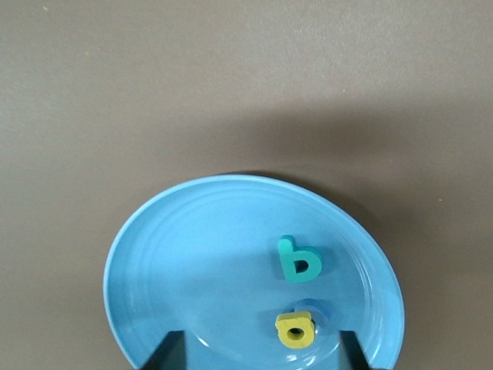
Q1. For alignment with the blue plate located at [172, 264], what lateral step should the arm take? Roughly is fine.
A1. 66 millimetres to the left

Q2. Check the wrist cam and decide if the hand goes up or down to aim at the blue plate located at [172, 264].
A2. up

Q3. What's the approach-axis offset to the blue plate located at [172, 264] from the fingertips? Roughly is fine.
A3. 76 millimetres

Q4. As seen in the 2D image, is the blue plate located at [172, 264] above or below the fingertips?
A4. above

